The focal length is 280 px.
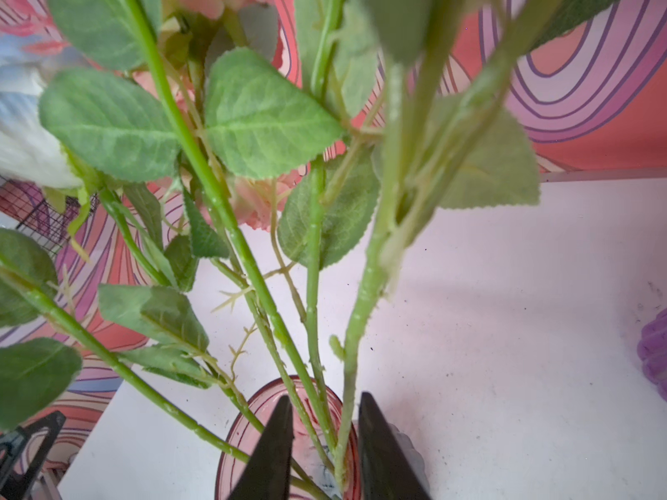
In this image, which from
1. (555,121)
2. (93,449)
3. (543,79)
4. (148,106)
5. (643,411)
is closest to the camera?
(148,106)

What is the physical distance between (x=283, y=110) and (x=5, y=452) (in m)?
0.36

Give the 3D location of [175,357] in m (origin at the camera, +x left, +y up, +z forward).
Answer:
(0.085, -0.054, 0.147)

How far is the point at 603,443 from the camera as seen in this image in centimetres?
27.0

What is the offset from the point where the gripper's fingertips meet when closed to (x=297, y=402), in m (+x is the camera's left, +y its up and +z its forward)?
(0.019, -0.046, 0.093)

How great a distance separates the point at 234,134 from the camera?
0.265 feet

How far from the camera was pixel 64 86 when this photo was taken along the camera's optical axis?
0.09 m

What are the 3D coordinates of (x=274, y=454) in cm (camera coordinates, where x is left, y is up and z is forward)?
(1.5, -4.7, 6.8)

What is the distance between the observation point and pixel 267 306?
11.0 centimetres

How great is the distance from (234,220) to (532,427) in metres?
0.35

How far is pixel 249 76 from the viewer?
0.08 m

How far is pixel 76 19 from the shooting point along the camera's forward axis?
0.08m

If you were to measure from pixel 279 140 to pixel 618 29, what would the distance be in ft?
1.47

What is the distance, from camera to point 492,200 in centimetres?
7.8

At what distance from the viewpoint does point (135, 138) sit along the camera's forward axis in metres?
0.09

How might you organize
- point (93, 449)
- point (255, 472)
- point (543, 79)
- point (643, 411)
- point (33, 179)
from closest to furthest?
point (255, 472) < point (33, 179) < point (643, 411) < point (543, 79) < point (93, 449)

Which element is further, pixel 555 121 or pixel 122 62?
pixel 555 121

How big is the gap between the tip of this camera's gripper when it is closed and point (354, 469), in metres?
0.08

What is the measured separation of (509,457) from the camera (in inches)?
11.34

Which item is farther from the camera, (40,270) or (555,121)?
(555,121)

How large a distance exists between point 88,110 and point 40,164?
5.7cm

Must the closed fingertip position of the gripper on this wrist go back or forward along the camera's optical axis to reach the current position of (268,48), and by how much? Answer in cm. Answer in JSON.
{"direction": "forward", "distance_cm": 2.1}

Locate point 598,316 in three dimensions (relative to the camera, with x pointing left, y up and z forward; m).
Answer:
(-0.290, -0.068, 0.322)

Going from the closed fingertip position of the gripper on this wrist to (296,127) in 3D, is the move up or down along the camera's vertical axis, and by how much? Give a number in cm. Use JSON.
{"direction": "up", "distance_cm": 8.0}

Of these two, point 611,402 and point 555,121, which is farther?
point 555,121

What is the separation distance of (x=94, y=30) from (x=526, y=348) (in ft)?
1.38
